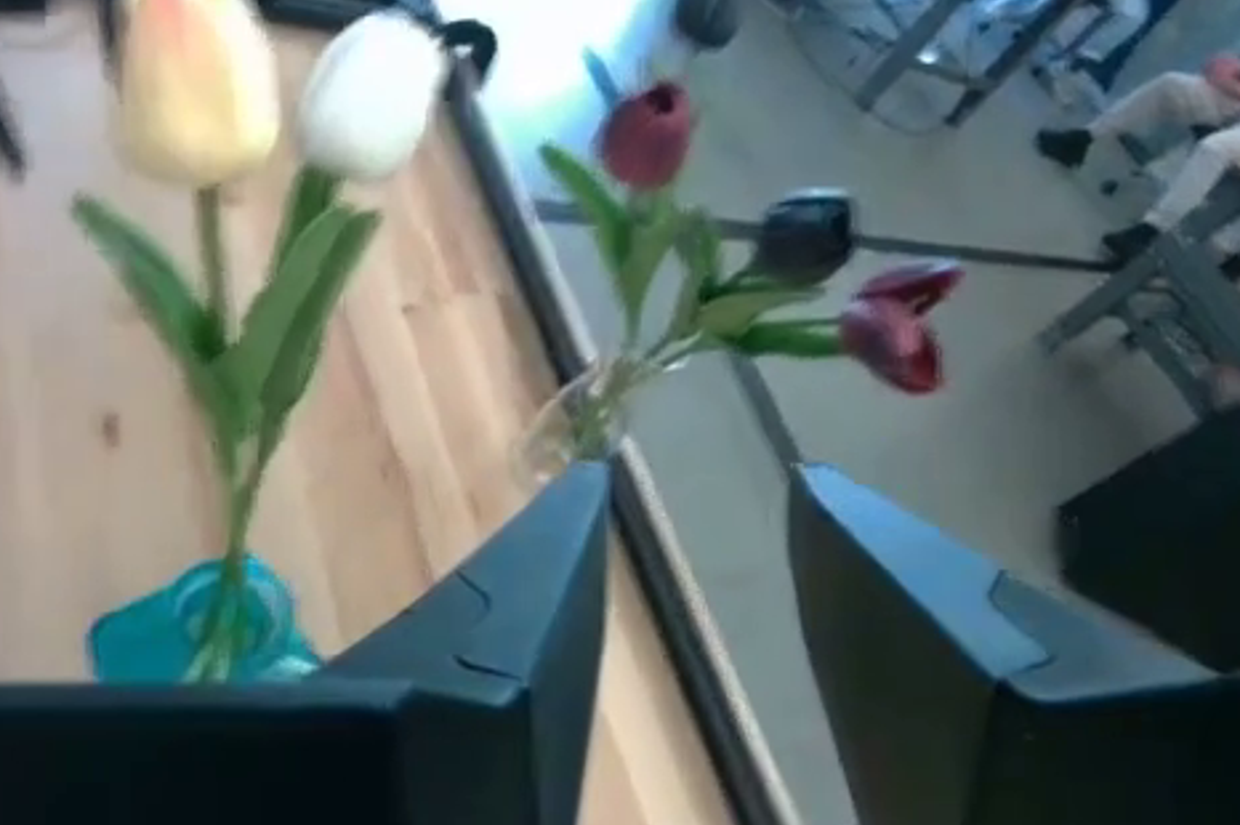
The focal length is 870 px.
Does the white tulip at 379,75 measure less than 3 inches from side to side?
Yes.
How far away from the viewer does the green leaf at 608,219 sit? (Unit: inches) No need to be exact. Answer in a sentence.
From the lens, the green leaf at 608,219 is about 15 inches away.
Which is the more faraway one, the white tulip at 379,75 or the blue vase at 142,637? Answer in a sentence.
Between the white tulip at 379,75 and the blue vase at 142,637, the more distant from the lens is the blue vase.
